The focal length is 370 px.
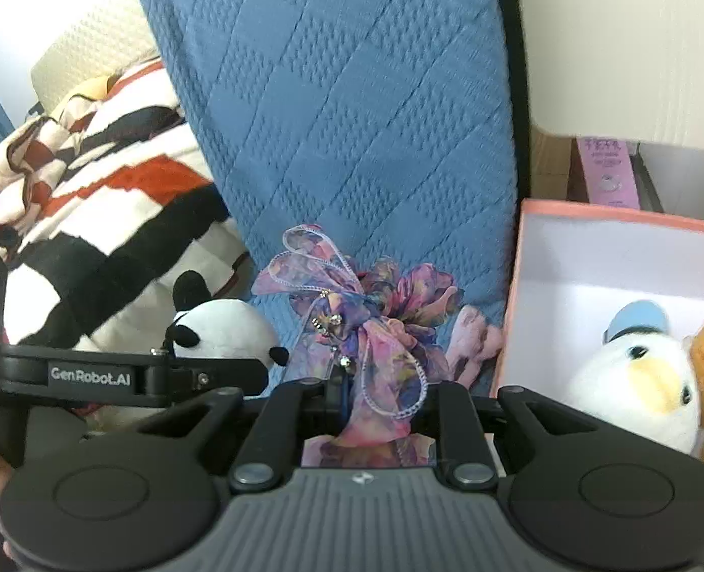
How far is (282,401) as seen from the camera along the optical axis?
0.087m

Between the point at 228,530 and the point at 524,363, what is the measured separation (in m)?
0.353

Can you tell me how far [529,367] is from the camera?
1.099 feet

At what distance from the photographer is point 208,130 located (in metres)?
0.381

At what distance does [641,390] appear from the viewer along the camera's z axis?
186mm

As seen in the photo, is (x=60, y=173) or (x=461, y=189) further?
(x=60, y=173)

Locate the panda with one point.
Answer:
(222, 327)

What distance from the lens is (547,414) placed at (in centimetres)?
7.8

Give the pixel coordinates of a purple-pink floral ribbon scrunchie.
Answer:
(364, 327)

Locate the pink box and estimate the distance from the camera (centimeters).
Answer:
[637, 216], 27.5 centimeters

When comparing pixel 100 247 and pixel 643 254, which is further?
pixel 100 247

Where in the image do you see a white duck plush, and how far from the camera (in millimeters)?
(637, 382), 190 millimeters

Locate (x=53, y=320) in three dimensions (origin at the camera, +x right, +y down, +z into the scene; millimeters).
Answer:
(-358, 45, 344)

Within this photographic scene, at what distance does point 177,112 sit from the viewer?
64.4 cm

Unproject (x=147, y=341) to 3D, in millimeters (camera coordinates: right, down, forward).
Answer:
(-248, 69, 404)

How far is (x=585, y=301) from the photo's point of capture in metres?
0.356

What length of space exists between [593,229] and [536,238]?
0.061 m

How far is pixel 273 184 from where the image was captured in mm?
408

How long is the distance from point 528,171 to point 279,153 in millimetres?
249

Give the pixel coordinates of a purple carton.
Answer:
[609,170]

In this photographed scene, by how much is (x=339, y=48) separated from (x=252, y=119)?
130 millimetres
